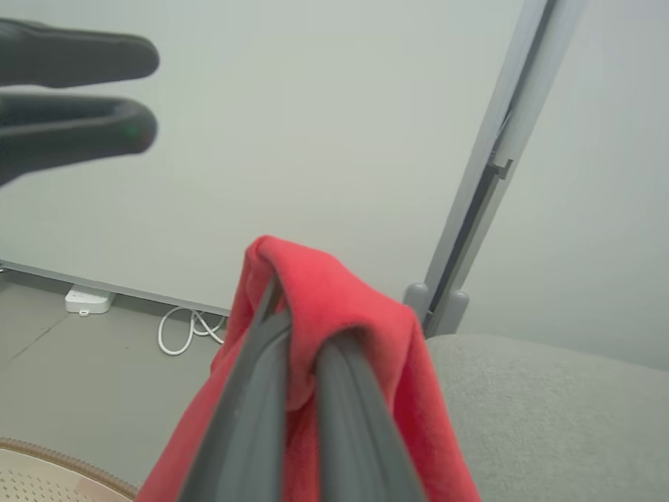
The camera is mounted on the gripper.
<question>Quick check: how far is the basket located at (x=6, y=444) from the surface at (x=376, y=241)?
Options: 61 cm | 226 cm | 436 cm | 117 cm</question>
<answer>61 cm</answer>
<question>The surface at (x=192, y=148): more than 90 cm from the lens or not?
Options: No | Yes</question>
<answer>No</answer>
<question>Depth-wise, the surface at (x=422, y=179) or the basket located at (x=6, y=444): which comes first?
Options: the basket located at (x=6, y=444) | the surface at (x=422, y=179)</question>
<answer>the basket located at (x=6, y=444)</answer>
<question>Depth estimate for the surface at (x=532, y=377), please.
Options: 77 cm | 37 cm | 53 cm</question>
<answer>37 cm</answer>
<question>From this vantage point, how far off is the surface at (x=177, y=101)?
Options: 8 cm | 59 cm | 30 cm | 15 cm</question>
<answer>59 cm</answer>
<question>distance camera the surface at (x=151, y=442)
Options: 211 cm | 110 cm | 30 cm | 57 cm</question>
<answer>57 cm</answer>
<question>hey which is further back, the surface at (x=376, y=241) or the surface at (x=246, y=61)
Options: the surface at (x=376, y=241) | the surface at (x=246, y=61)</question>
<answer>the surface at (x=376, y=241)</answer>
